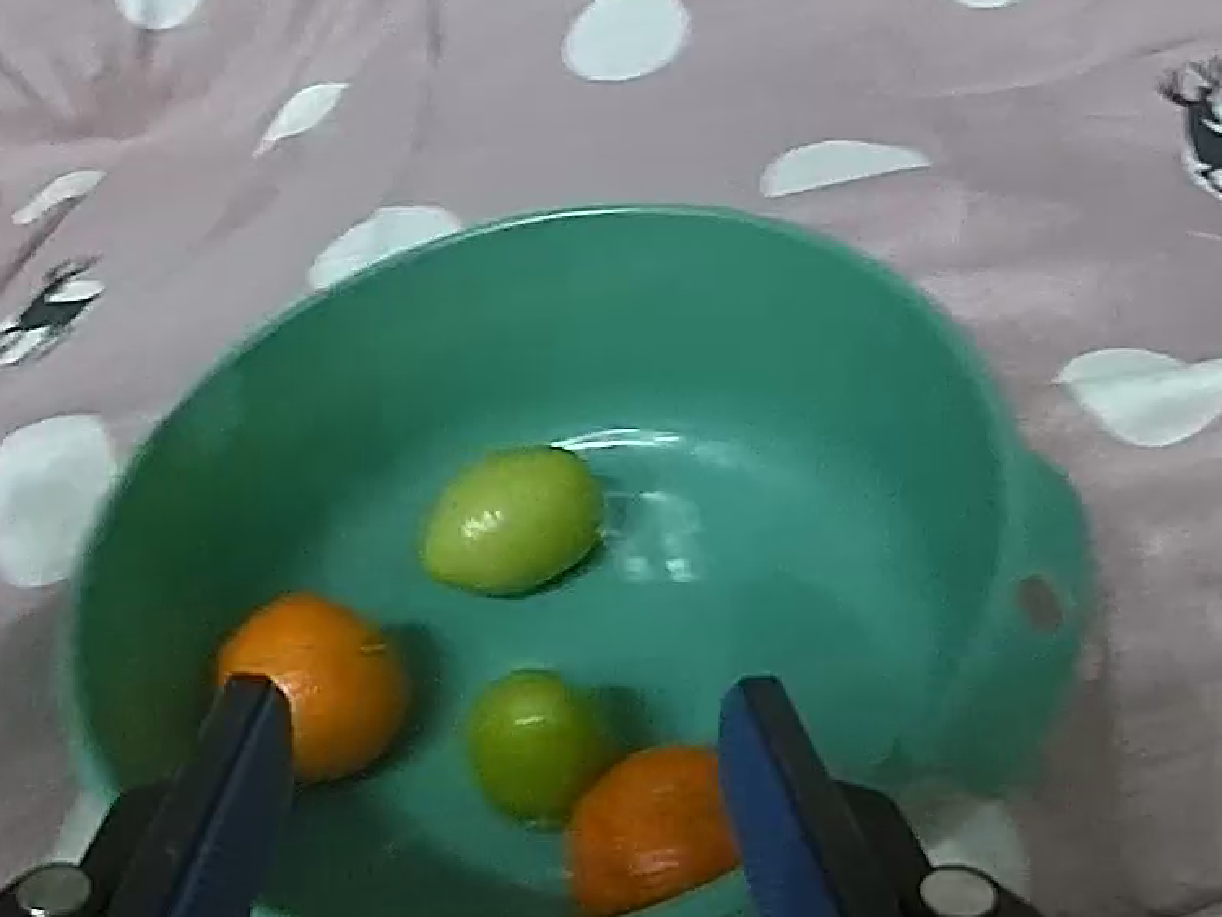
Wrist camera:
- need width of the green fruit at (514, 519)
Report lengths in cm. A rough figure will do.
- 5 centimeters.
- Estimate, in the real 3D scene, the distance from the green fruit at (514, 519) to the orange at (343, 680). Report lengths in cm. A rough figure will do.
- 7 centimeters.
